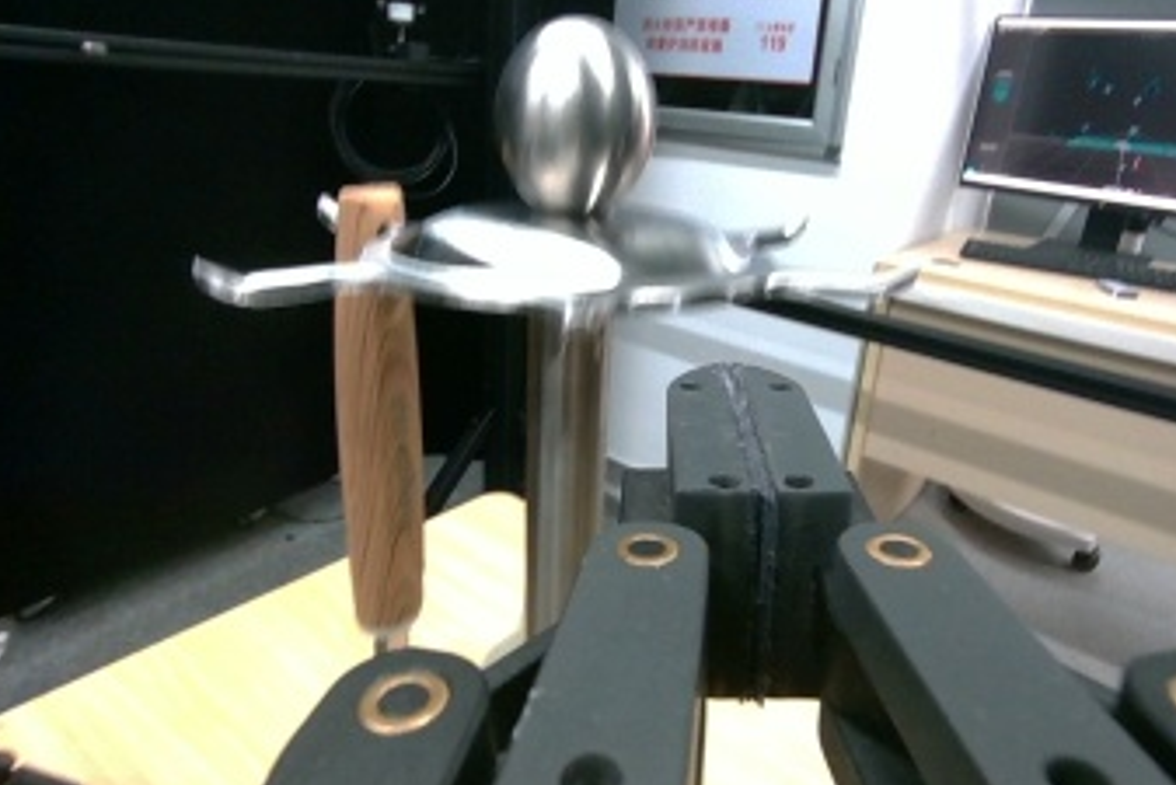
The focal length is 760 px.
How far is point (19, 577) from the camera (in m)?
1.26
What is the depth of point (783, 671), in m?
0.08
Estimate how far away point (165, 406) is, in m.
1.37
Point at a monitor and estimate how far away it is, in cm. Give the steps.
Location: (1146, 120)
Edges: (1156, 219), (1159, 23)
Span in the image = sqrt((1159 - 1156)^2 + (219 - 23)^2) = 196 px
True span ≈ 35.8 cm
Depth = focal length * true span / span in the image = 760 * 35.8 / 196 = 138.8 cm
